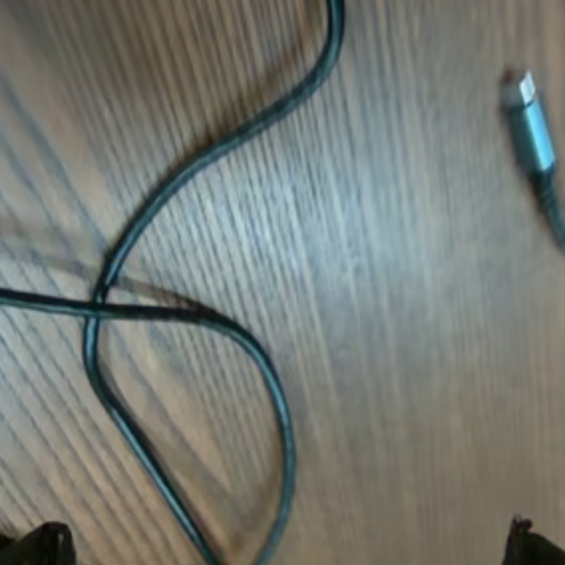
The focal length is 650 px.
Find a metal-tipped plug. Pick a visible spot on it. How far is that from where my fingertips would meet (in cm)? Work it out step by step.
Where the fingertips would meet: pixel (292, 560), depth ~ 9.5 cm
Metal-tipped plug: pixel (520, 98), depth ~ 19.6 cm
Ahead = object depth - fingertip depth = 19.6 - 9.5 = 10.1 cm
Right of the fingertips ~ 6.8 cm
Down from the fingertips ~ -10.4 cm
Distance = sqrt(ahead**2 + right**2 + down**2) = sqrt(10.1**2 + 6.8**2 + (-10.4)**2) = 16.0 cm
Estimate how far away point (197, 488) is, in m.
0.25
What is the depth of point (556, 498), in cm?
28.9
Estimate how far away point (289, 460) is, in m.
0.25
